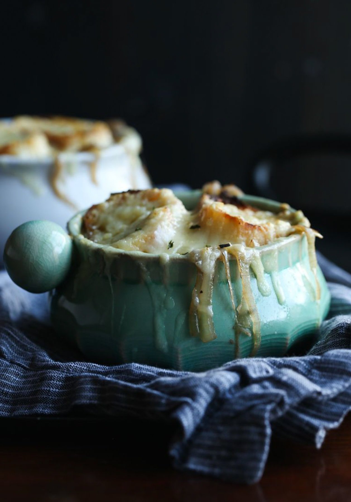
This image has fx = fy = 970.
(1) Can I get the width of the round teal handle knob? (Unit: inches) Answer in JSON.
Solution: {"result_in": 1.2}
(2) Sanity check: how long is the teal ceramic soup crock really? (Unit: inches) Answer in JSON.
Solution: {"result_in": 5.8}
(3) what length is the dripping cheese strand at [247, 302]
(Unit: inches) Answer in JSON.
Solution: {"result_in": 1.9}
